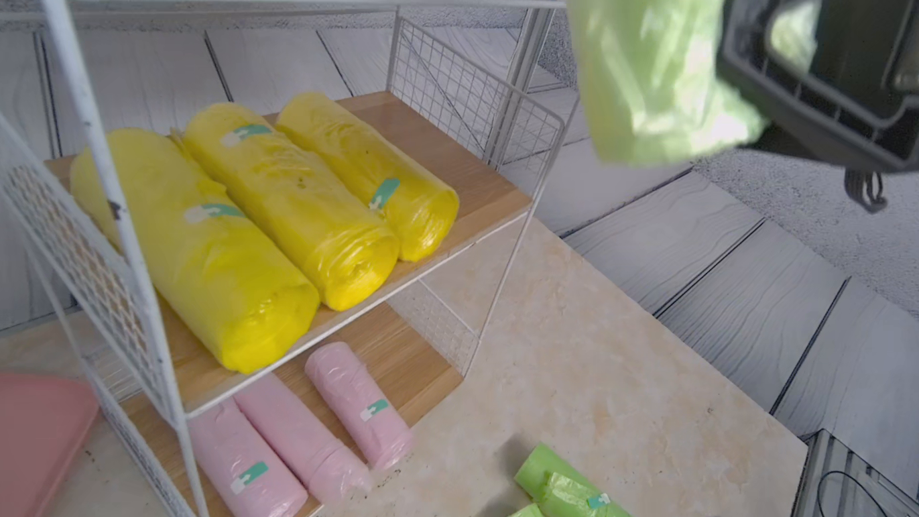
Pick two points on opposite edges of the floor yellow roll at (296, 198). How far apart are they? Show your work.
Actual size ~ 13.9 cm
Edge pixels: (212, 105), (377, 287)
Size in pixels = sqrt((377 - 212)**2 + (287 - 105)**2) = 246 px
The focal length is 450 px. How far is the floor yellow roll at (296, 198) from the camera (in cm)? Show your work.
Distance from the camera = focal length * actual size / size in pixels = 450 * 13.9 / 246 = 25.4 cm
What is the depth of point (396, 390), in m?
0.51
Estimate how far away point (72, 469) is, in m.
0.38
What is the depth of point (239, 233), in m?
0.21
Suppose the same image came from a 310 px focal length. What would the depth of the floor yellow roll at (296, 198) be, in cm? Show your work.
Distance from the camera = focal length * actual size / size in pixels = 310 * 13.9 / 246 = 17.5 cm
